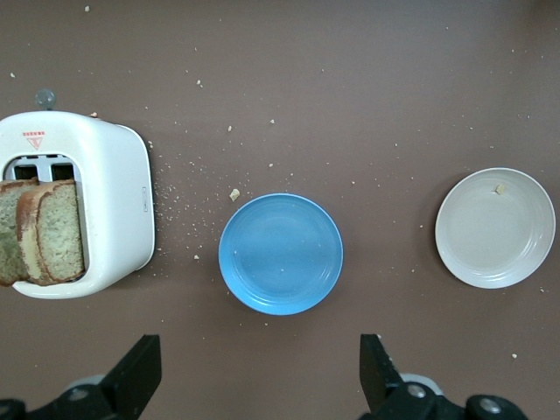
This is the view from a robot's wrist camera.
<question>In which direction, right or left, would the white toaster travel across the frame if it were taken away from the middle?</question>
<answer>left</answer>
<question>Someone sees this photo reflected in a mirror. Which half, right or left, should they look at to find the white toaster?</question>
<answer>right</answer>
